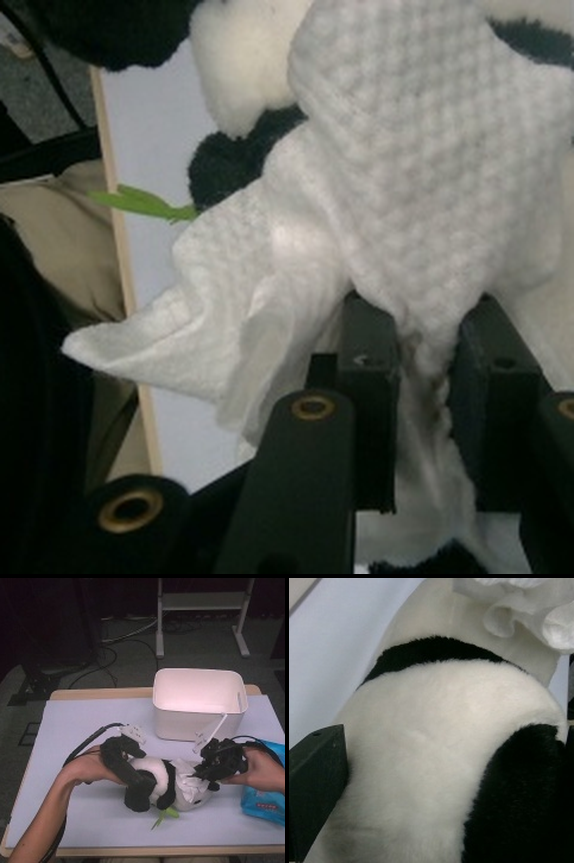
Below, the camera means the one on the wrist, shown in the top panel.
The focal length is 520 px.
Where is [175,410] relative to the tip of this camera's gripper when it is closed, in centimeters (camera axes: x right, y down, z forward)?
(-7.3, 4.8, 13.0)

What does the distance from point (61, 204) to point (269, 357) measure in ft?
1.07

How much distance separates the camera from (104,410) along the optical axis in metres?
0.37

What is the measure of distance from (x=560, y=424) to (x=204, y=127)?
0.794 feet

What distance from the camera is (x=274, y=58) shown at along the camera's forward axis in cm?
11.4

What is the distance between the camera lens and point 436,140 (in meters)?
0.08

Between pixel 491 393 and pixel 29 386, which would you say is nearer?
pixel 491 393

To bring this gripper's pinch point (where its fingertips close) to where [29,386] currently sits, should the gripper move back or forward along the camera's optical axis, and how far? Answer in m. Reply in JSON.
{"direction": "forward", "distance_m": 0.223}

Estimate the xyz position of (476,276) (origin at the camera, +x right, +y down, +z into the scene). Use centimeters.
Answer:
(3.3, -0.2, 8.6)

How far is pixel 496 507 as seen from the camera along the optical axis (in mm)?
72

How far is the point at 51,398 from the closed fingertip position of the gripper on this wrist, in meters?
0.29

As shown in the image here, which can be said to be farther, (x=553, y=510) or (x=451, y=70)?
(x=451, y=70)

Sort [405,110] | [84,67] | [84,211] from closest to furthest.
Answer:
1. [405,110]
2. [84,211]
3. [84,67]

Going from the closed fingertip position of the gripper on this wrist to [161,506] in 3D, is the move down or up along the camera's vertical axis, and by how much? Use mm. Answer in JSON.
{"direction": "down", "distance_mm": 17}

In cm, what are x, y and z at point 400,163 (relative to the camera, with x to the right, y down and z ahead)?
(1.8, -2.0, 8.1)

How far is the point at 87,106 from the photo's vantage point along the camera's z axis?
43.37 inches

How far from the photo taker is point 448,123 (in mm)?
81

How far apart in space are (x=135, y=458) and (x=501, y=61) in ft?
1.12

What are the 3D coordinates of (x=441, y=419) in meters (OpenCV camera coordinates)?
(0.028, 0.024, 0.090)

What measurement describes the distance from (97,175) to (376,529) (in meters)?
0.38

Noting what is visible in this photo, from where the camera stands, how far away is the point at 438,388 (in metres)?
0.09

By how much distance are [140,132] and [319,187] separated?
212 mm

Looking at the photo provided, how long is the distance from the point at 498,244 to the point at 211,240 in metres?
0.05

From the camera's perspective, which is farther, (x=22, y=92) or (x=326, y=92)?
(x=22, y=92)

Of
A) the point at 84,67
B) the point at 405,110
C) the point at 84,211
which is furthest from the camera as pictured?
the point at 84,67

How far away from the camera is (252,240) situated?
0.315 ft

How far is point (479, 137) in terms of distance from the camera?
82mm
